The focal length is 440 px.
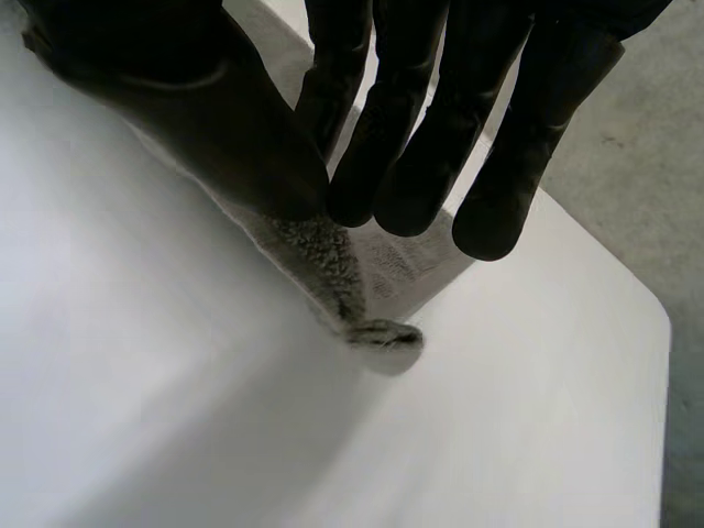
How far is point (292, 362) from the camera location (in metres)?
0.29

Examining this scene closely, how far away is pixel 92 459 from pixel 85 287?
9.7 cm

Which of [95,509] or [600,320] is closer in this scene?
[95,509]

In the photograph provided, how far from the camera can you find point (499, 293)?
455 mm

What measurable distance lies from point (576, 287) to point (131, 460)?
0.51 metres

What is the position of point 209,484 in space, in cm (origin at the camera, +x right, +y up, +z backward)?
(-7.6, -12.3, -23.5)

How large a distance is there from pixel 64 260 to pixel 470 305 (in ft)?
1.10

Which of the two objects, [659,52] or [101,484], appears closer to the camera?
[101,484]

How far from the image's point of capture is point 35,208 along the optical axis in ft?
0.88

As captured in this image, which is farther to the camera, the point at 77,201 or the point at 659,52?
the point at 659,52

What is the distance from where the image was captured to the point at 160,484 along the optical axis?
0.23 m

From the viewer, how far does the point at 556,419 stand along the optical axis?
1.257 feet

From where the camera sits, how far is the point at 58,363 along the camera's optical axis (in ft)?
0.76

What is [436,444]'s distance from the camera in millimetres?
316

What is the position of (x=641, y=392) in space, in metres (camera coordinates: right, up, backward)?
(0.321, -0.144, -0.469)

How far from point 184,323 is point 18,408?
0.09m

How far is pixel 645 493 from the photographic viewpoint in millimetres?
392
